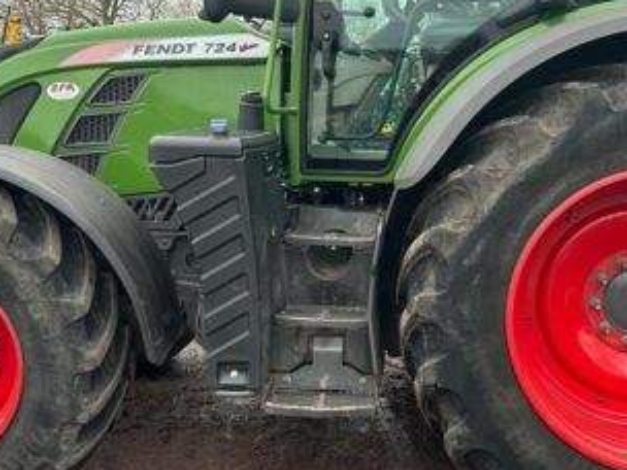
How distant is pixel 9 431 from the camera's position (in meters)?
3.00

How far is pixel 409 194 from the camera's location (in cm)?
311

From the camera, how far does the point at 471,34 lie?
3027 millimetres

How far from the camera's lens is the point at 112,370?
9.95 ft

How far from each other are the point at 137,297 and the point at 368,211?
0.86 meters

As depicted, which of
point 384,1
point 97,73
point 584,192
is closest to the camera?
point 584,192

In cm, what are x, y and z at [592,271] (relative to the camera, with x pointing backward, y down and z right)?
(-287, 11, 89)

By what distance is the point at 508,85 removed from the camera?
2.71 meters

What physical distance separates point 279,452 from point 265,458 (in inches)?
2.9

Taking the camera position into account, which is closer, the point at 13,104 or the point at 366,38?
the point at 366,38

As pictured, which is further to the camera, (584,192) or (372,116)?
(372,116)

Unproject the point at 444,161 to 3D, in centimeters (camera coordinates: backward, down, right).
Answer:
(-294, -24, 43)

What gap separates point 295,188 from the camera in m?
3.30

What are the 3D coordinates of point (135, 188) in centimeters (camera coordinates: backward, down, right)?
(-384, -20, -74)

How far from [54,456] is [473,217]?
153 cm

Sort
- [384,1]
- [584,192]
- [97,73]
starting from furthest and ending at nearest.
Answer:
[97,73] → [384,1] → [584,192]

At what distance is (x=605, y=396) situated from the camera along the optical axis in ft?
9.44

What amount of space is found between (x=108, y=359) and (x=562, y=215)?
59.9 inches

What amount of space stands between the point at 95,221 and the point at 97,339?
1.23 feet

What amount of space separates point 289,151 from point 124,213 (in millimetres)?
608

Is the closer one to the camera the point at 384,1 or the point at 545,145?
the point at 545,145

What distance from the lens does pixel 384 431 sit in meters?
3.88

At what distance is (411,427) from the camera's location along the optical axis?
12.9 ft
